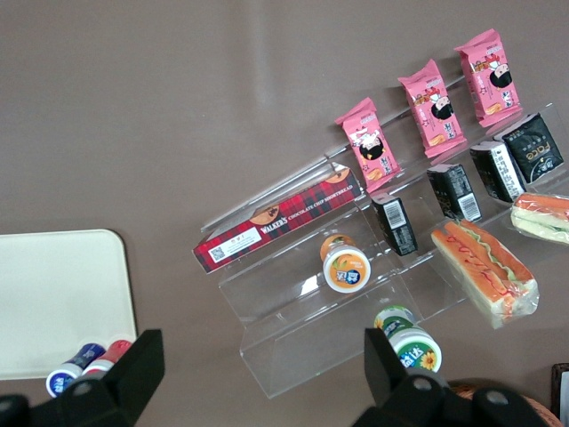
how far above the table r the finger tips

About 41.7 centimetres

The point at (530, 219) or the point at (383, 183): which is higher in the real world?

The point at (530, 219)

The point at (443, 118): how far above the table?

About 6.4 centimetres

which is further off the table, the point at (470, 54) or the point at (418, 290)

The point at (470, 54)

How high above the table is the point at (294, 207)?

About 11.0 centimetres

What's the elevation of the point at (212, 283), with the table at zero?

About 0.0 centimetres

